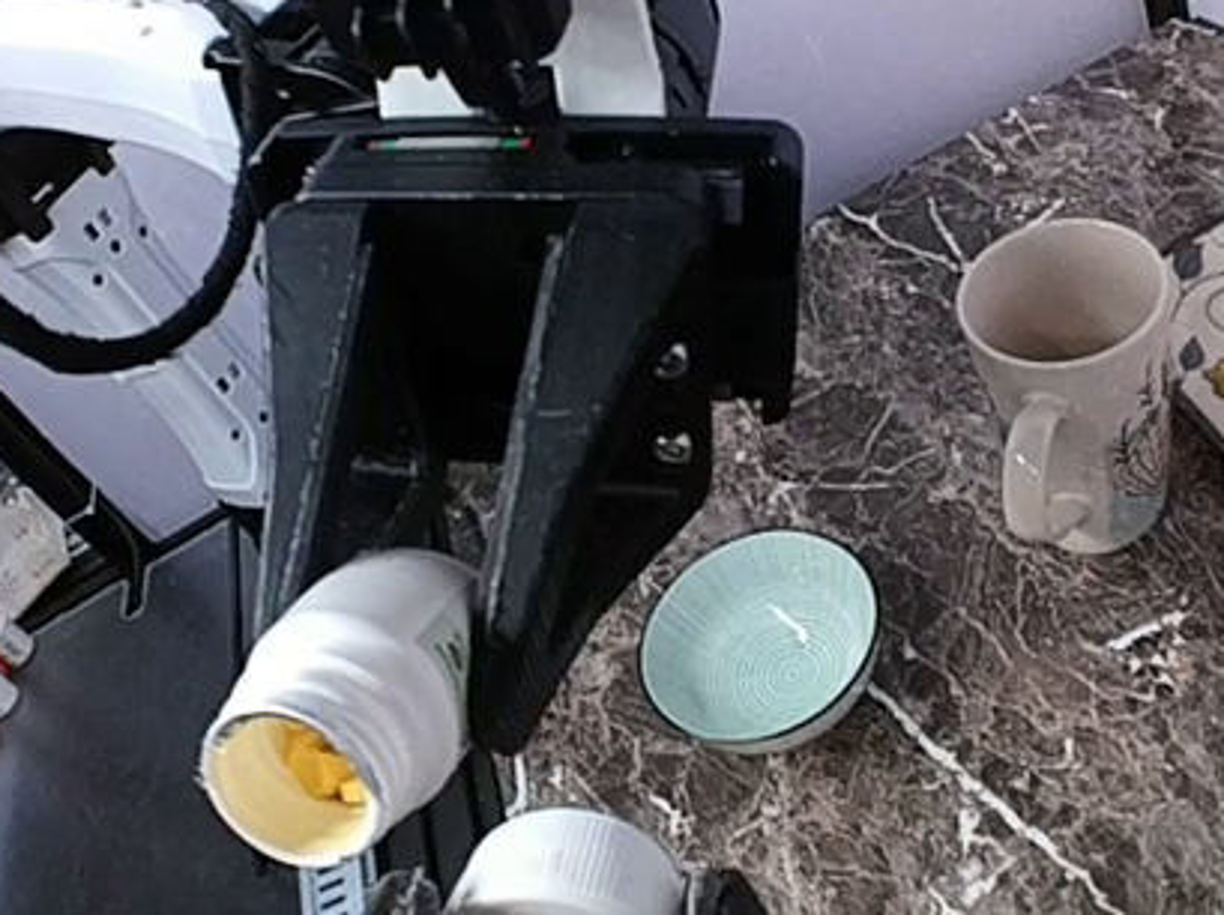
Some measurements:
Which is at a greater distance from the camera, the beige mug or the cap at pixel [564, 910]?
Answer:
The beige mug
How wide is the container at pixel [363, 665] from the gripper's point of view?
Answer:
~2.8 cm
